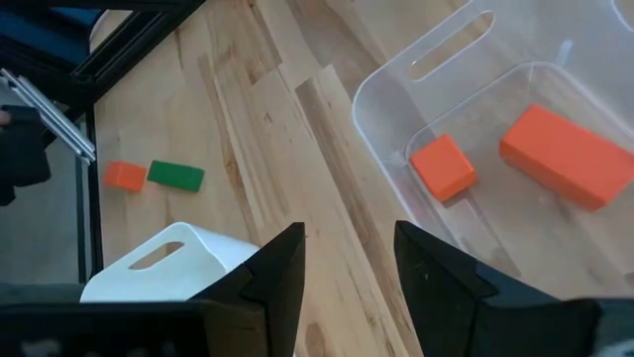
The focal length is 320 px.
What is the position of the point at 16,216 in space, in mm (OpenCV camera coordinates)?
(-2243, 271, 2330)

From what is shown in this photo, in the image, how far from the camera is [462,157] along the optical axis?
0.200m

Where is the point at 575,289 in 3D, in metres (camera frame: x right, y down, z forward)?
(0.147, 0.064, 0.185)

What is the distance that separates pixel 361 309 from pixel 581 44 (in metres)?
0.238

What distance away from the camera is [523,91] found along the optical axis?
22.3 cm

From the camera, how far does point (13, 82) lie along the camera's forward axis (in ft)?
1.376

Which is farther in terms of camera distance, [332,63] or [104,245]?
[104,245]

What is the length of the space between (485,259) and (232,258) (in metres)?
0.178

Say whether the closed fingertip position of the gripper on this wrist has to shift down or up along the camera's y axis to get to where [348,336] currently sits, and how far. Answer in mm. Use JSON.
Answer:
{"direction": "down", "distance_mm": 97}

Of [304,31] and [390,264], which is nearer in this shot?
[390,264]

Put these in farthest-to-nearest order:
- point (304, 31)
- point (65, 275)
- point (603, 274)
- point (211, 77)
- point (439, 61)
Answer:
point (65, 275)
point (211, 77)
point (304, 31)
point (439, 61)
point (603, 274)

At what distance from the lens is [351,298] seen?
0.243 m

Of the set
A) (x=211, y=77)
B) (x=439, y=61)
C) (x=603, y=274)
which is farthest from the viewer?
(x=211, y=77)

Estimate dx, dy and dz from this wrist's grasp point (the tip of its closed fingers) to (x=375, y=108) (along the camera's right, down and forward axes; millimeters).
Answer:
(23, -64, 96)

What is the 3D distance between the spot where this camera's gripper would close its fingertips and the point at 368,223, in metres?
0.145

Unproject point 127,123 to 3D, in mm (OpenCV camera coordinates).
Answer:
(-272, -78, 444)

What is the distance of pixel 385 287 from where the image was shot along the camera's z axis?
23.3 cm

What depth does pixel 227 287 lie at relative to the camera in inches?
2.50

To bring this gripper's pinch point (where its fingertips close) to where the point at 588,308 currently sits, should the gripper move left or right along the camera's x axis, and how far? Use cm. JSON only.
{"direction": "right", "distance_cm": 2.0}

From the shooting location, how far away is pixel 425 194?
0.237 m

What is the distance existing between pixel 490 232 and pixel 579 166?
2.52 inches

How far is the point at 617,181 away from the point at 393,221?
5.09 inches

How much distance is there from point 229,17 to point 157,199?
0.239m

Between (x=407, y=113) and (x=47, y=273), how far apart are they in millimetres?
2529

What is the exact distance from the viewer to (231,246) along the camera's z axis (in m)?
0.250

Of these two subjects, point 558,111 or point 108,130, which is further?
point 108,130

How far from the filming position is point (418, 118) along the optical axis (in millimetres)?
253
